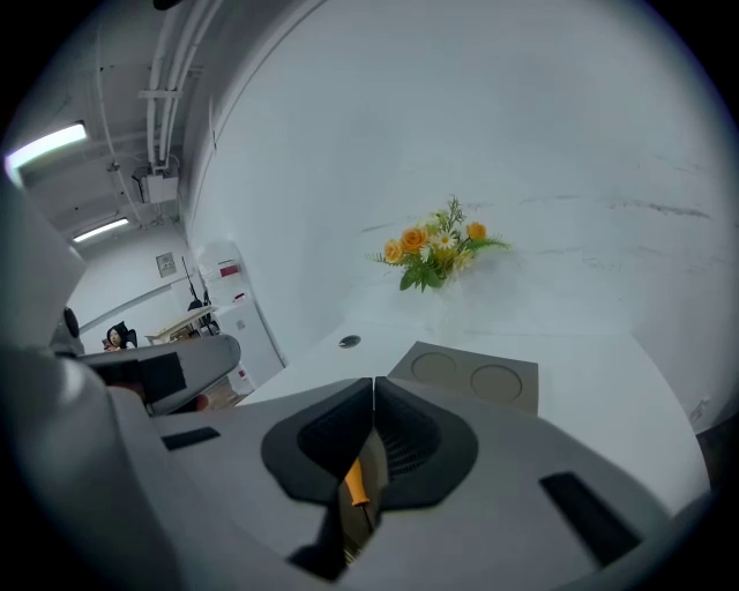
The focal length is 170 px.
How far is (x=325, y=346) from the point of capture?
500mm

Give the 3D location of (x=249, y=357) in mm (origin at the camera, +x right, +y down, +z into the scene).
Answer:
(-921, 468, 1094)

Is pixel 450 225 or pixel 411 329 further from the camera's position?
pixel 411 329

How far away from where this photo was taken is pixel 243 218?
824 millimetres

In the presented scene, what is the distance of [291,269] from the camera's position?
711mm

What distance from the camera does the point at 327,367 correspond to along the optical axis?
409mm

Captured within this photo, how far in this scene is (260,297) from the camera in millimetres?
1034

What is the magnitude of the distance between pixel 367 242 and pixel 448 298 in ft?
0.853

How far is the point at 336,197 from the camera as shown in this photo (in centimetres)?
46.4

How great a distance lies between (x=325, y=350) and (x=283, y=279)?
47.8 centimetres

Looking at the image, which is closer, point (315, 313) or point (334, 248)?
point (334, 248)

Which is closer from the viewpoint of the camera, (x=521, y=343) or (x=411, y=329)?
(x=521, y=343)

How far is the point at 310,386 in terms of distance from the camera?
0.356 m

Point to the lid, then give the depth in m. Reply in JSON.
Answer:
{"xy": [469, 375], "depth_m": 0.240}

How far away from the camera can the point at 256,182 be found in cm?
64.5

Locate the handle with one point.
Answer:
[358, 484]

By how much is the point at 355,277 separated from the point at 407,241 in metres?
0.312

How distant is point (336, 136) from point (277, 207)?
1.250 ft

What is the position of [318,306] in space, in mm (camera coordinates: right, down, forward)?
(-235, 52, 704)
